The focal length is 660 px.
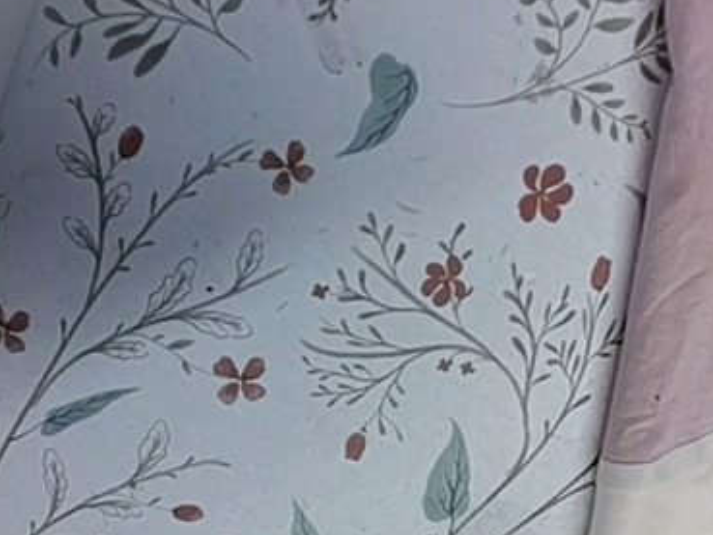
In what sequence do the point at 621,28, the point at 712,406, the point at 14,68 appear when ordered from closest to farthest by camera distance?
the point at 14,68, the point at 621,28, the point at 712,406

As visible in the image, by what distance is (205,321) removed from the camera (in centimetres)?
16.0

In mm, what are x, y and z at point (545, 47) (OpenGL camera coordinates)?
(51, 58, -164)

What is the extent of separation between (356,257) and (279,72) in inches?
1.95

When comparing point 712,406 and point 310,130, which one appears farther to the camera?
point 712,406

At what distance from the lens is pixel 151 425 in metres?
0.162

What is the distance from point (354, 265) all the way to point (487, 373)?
48 mm

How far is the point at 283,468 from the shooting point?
0.559 feet

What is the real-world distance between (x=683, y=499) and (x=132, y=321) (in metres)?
0.183

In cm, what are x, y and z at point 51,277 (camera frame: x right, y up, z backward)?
(-7.6, -0.3, -15.2)

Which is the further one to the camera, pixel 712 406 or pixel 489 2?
pixel 712 406

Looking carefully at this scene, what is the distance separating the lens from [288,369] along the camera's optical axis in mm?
166

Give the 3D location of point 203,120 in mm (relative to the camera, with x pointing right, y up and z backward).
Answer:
(-37, 35, -152)

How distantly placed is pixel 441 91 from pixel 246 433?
101mm

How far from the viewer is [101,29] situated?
0.144 meters

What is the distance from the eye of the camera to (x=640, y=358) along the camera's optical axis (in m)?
0.175

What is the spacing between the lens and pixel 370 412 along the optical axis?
17.2cm

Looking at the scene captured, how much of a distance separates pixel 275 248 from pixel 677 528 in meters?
0.167

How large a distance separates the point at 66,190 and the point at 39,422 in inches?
2.42

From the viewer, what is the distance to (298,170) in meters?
0.158

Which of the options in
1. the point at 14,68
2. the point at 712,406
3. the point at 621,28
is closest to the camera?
the point at 14,68

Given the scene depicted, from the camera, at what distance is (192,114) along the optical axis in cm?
15.1
